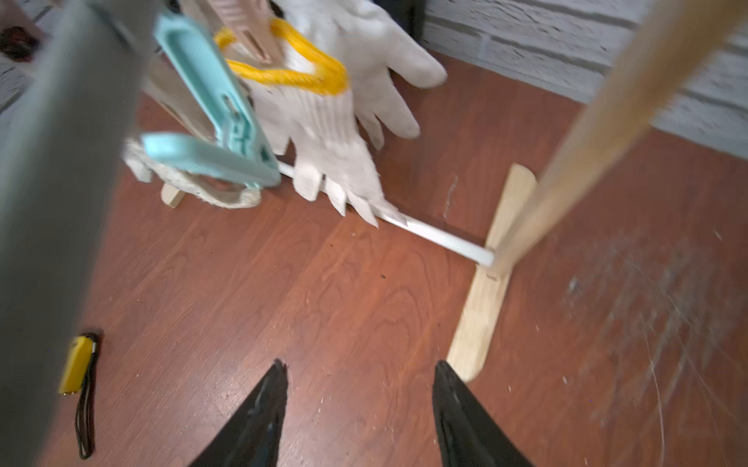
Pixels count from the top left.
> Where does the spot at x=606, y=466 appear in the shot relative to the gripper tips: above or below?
below
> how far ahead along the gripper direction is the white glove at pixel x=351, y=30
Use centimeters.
13.7 cm
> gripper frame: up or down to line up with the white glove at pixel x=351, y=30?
up
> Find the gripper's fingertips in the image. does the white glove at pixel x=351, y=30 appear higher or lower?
higher
